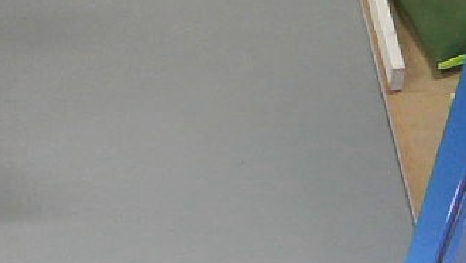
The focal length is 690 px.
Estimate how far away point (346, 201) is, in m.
1.564
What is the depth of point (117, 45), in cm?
189.3
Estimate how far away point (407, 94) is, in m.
1.733
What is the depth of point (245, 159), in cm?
165.4
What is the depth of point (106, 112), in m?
1.741
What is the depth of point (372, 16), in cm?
189.6
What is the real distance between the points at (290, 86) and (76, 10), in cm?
69.9
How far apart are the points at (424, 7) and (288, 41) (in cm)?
37.6
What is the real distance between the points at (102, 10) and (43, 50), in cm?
20.7
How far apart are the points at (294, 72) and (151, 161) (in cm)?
45.6
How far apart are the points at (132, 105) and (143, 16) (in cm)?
35.1
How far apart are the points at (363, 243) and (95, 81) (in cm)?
82.4
